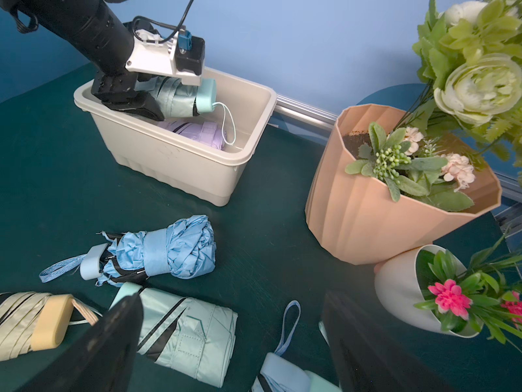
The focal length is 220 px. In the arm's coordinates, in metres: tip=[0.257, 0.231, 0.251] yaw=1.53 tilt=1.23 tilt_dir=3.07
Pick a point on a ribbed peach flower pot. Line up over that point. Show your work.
Ribbed peach flower pot: at (365, 227)
Going straight down, the gripper lands at: (211, 375)
Error right in the picture: about 0.193 m
Error up in the picture: about 0.140 m
Picture right, in the arm's axes = (cos(yaw), sin(yaw)) = (cos(1.53), sin(1.53)) = (0.041, 0.999)
Picture up, in the arm's axes = (-sin(yaw), cos(yaw)) = (-0.999, 0.041)
Move = error right * picture right + error up * picture up = 0.193 * (0.041, 0.999) + 0.140 * (-0.999, 0.041) = (-0.132, 0.199) m
Target = tip + move = (0.257, 0.231) + (-0.132, 0.199) = (0.125, 0.430) m
Distance to move = sqrt((-0.132)^2 + 0.199^2) = 0.239 m
Lined up before moving (within 0.02 m)? 0.239 >= 0.02, so no
